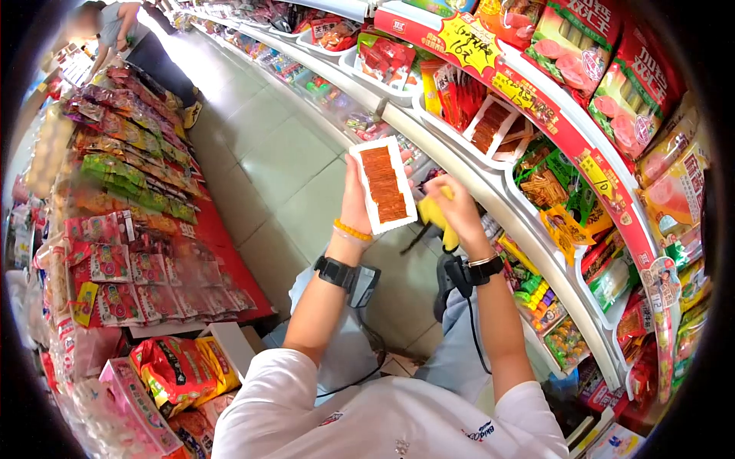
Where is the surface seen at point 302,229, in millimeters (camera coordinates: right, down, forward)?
(-252, 23, 987)

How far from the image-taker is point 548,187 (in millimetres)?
332

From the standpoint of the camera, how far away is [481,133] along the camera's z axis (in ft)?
1.35

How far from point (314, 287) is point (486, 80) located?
1.280 feet

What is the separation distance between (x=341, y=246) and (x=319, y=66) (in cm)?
60.6

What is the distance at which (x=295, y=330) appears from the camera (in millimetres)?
333

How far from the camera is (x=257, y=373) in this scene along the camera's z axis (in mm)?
265

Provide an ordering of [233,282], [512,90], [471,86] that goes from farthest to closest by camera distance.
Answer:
[233,282] > [471,86] > [512,90]

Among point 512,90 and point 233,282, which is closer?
point 512,90

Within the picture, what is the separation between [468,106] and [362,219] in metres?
0.33

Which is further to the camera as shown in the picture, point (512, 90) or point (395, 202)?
point (395, 202)

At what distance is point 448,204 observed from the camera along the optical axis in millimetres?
334

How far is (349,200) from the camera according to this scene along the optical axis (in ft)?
1.14

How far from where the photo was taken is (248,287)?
29.64 inches

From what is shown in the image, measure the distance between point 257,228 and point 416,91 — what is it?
0.81m

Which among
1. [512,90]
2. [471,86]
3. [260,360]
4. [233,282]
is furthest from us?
[233,282]

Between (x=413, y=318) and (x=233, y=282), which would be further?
(x=413, y=318)

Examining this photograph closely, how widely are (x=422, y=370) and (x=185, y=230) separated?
2.759ft

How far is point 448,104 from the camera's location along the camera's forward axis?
0.40m

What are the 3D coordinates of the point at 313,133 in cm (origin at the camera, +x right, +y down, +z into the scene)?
(-22.5, -43.1, 104.5)

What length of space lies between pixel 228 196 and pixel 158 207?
470 mm

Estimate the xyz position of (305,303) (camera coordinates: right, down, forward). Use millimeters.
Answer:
(-88, 126, 350)

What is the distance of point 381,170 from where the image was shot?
1.170 feet
